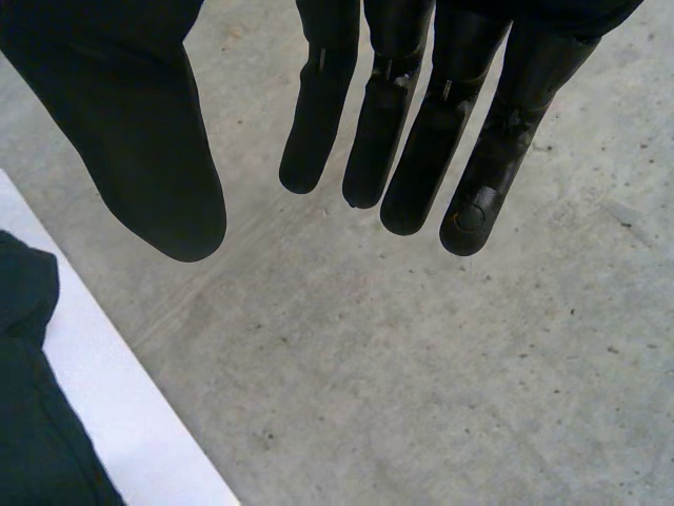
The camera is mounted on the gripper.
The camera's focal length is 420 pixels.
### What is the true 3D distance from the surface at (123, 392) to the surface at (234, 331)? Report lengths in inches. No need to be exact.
6 inches

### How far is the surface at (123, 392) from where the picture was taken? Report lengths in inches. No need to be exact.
19 inches

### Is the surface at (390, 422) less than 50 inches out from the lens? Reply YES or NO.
YES

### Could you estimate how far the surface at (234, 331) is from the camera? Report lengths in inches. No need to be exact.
21 inches

